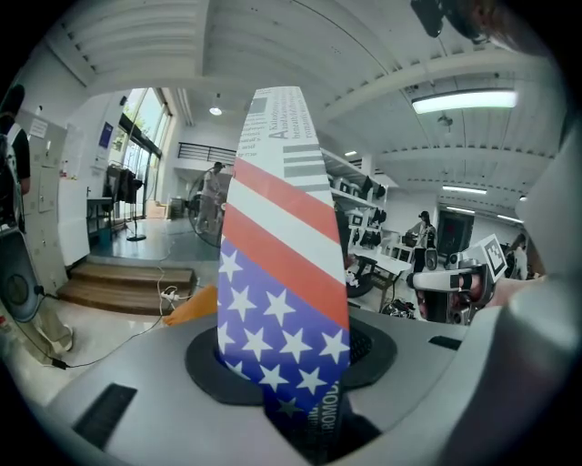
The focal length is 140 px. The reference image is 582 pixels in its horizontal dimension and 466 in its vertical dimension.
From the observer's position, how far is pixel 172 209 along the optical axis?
473.7 centimetres

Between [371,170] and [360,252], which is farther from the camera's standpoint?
[371,170]

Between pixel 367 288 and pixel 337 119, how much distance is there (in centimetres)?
273.0

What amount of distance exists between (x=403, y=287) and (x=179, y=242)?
4.535 meters

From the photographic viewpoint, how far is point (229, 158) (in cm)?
605.2

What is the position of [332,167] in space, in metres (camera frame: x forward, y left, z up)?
(1.882, -0.637, 0.991)

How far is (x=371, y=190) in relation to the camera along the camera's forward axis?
2.087m

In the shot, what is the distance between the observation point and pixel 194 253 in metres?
1.858

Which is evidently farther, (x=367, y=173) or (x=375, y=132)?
(x=367, y=173)

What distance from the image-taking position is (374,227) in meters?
2.334

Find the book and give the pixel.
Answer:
(284, 265)

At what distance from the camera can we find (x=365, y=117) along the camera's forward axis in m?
1.735

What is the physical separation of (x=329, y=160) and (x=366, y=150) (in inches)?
67.76

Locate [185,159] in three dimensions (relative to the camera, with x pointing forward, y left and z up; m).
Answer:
(5.049, 4.888, 3.498)

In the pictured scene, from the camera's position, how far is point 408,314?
48.53 inches

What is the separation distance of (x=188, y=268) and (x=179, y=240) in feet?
3.829

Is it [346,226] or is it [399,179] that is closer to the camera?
[346,226]

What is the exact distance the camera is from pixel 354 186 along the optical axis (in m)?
1.969
